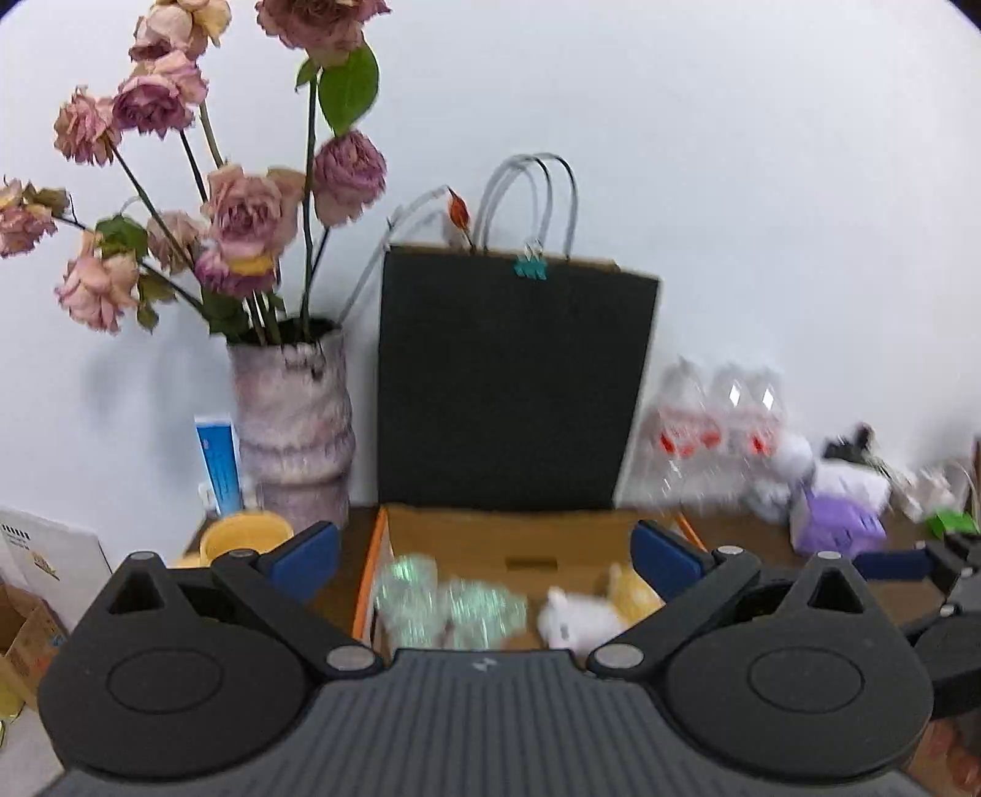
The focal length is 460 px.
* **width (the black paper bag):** 25.0 centimetres
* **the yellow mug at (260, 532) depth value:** 41.1 centimetres
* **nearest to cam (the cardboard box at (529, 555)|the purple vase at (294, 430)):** The purple vase
